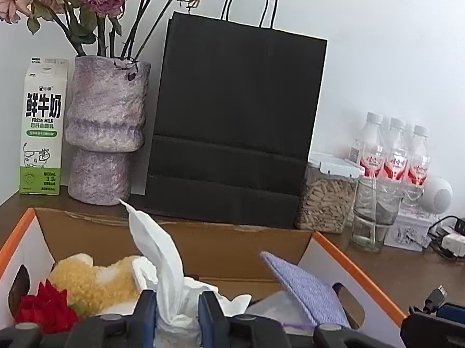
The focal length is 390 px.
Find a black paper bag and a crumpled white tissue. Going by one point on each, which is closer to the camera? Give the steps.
Black paper bag: at (235, 127), depth ≈ 60.2 cm
Crumpled white tissue: at (164, 262), depth ≈ 15.0 cm
Depths: 15.0 < 60.2
Closer: crumpled white tissue
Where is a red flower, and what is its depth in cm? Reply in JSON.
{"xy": [44, 309], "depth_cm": 26.4}
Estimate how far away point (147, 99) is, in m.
0.647
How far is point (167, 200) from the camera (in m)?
0.630
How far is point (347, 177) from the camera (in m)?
0.624
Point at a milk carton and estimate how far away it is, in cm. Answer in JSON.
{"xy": [43, 127], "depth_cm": 61.0}
